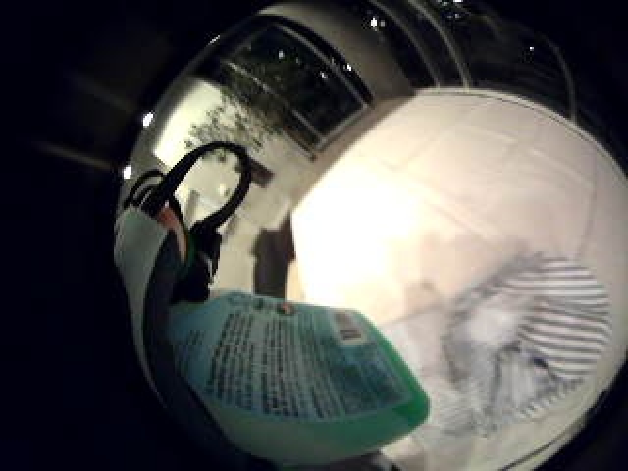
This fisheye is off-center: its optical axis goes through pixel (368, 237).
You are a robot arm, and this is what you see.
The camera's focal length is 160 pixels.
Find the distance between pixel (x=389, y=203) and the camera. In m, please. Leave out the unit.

0.382

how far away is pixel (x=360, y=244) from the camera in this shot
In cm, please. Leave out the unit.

37.6

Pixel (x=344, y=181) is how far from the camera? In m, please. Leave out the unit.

0.576

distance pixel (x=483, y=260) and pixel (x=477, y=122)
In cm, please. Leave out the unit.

42.2

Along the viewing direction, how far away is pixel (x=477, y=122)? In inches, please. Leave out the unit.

12.7

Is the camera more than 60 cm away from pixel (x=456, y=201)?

no

